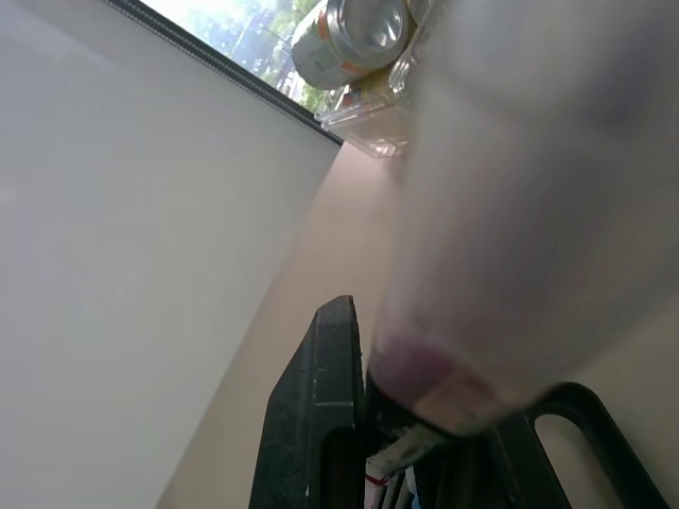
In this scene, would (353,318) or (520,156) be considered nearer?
(520,156)

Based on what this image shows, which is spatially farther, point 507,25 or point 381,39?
point 381,39

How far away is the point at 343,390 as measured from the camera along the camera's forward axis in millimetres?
66

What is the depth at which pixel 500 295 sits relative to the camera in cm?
6.1

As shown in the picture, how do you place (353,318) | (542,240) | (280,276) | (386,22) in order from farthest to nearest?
(280,276)
(386,22)
(353,318)
(542,240)

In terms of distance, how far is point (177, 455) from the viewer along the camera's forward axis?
0.567m

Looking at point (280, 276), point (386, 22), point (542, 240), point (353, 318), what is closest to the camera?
point (542, 240)

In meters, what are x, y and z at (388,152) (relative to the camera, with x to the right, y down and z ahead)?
(0.044, -0.092, 0.369)

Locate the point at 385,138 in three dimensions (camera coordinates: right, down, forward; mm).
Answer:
(38, -96, 342)

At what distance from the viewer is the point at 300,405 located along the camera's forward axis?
0.211ft

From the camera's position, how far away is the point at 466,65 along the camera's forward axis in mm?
81

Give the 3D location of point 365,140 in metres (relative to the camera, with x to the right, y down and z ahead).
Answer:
(0.023, -0.102, 0.369)

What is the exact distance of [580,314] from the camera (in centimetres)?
6.1

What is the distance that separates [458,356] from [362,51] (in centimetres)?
25.6

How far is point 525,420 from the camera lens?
6.7 cm

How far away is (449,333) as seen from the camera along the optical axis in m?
0.066

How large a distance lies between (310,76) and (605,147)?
0.313m

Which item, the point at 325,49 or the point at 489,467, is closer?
the point at 489,467

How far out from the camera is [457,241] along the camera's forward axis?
65mm

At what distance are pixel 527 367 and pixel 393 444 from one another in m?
0.026
